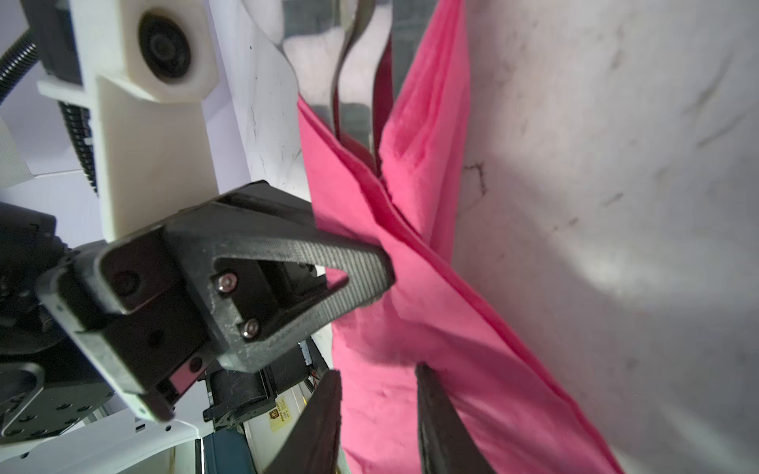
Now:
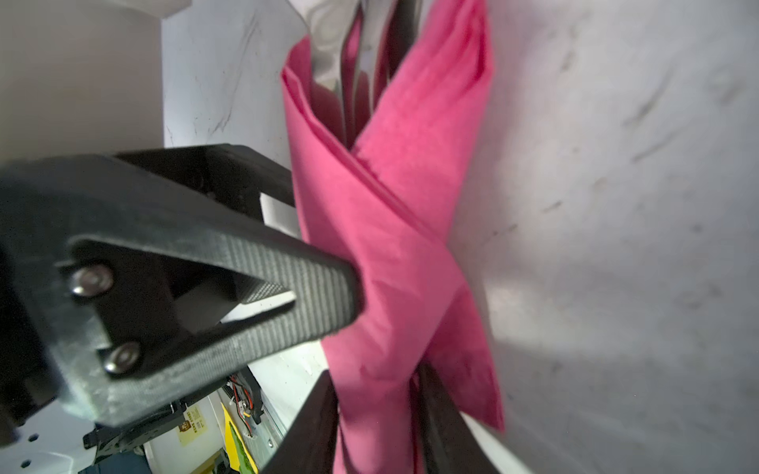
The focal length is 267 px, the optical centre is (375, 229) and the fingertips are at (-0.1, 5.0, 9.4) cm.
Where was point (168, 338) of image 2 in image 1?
[273, 315]
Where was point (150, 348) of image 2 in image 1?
[263, 322]
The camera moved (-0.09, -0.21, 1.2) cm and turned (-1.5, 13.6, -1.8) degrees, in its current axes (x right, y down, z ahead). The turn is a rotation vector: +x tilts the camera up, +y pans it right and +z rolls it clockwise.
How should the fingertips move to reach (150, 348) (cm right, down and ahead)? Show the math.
Match in image 1: (263, 322)
Lens distortion: small
Without the rotation = (263, 322) rotated by (1.5, -13.6, 1.8) degrees = (177, 322)
Parallax in x = 177 - 150 = 27 px
Pixels from centre = 177 - 375 = -198 px
Depth = (focal length * move right - pixels from centre * move ahead) / parallax = (267 * (-0.09) - (-198) * 1.2) / 27 = (-24.03 - (-237.6)) / 27 = 213.57 / 27 = 7.9 cm
Right of the camera ~ -6.7 cm
Down from the camera ~ 3.3 cm
From the fingertips = (right, down, depth) - fingertips = (-6.7, 3.3, 7.9) - (-0.1, 5.0, 9.4) = (-6.6, -1.7, -1.5) cm
If I closed now, would that point be between the fingertips? no
